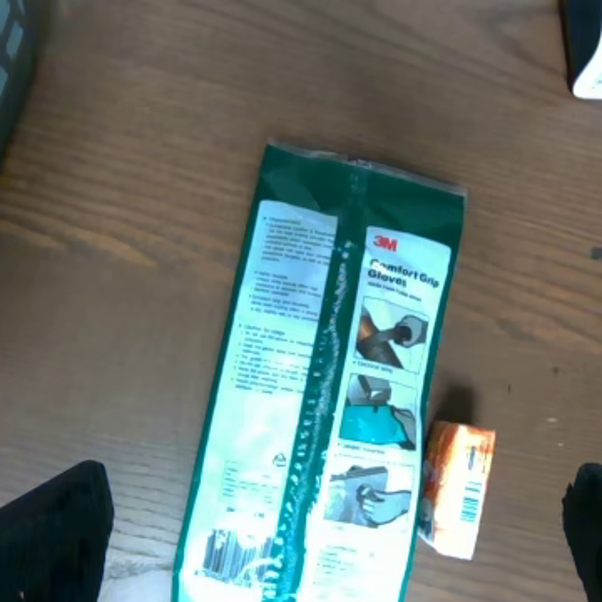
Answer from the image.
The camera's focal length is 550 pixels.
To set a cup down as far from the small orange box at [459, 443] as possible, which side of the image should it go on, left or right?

left

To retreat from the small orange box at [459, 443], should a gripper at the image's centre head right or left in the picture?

left

